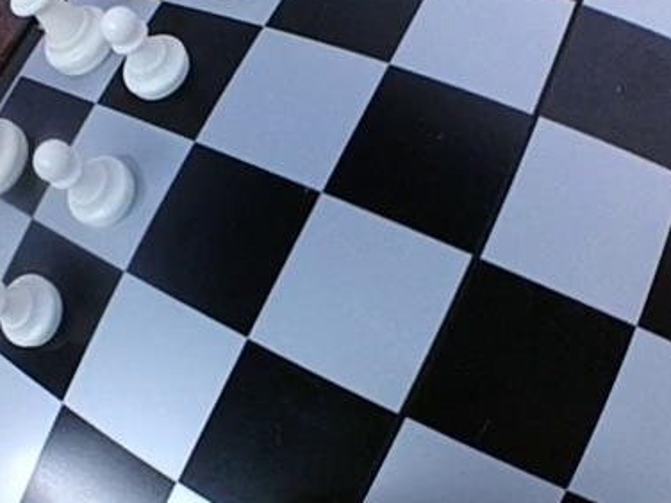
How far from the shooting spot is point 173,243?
0.121m

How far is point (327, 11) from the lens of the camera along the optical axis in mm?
130

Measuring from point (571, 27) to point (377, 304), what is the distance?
0.237 ft

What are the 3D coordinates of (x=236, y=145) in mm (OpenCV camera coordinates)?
(-21, -22, 125)

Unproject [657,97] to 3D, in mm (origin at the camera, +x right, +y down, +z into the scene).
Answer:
(66, -32, 109)

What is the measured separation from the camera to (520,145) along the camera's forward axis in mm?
113

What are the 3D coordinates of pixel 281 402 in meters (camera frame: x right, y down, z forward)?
(-0.010, 0.028, 0.108)

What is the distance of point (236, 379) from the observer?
11.1cm

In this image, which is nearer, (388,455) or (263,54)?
(388,455)

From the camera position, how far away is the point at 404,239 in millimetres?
112

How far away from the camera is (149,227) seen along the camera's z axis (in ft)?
0.406

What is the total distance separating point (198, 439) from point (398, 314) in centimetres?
4.5

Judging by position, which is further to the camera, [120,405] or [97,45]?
[97,45]

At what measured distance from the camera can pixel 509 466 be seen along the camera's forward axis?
0.097m

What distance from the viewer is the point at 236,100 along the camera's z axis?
128 millimetres

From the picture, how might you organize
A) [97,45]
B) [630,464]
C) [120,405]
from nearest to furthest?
[630,464]
[120,405]
[97,45]

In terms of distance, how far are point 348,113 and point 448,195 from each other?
1.06 inches

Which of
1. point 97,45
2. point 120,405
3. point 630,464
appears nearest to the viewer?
point 630,464

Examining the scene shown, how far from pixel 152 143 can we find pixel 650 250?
0.345ft

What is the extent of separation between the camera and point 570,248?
0.346 ft

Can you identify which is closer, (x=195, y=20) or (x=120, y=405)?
(x=120, y=405)

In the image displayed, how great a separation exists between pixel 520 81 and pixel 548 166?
0.020 meters
